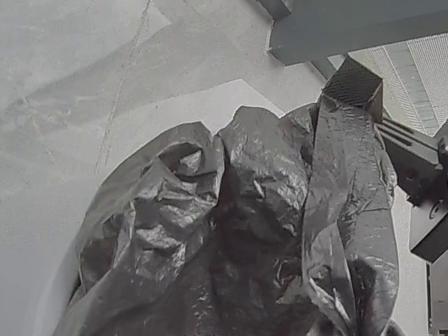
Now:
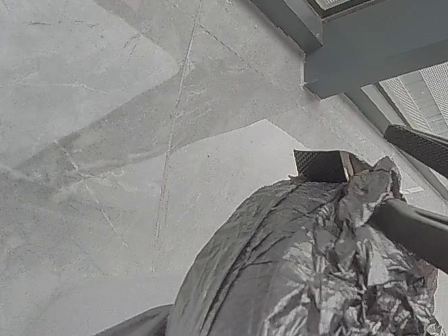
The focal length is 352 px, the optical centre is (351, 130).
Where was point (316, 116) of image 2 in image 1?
[278, 80]
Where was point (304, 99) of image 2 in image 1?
[267, 64]
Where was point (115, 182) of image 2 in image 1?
[60, 120]
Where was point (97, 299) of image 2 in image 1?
[31, 225]
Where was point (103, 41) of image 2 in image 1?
out of view
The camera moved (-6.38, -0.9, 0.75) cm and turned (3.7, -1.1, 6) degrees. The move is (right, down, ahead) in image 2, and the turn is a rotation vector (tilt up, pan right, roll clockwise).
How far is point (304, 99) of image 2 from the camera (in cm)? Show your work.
Match in image 1: (267, 64)
Lens distortion: small
Without the rotation = (267, 64) rotated by (-3.7, 1.1, -6) degrees = (270, 96)
Disparity in x = 270 - 304 = -34 px
Pixels from centre = 270 - 351 = -81 px
Depth = (focal length × move right - pixels from centre × move ahead) / disparity = (352 × (-6.38) - (-81) × 0.75) / (-34) = (-2245.76 - (-60.75)) / (-34) = -2185.01 / (-34) = 64.3 cm
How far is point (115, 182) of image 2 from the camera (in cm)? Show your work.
Match in image 1: (60, 120)
Lens distortion: too large to triangulate
Depth ≈ 28.1 cm
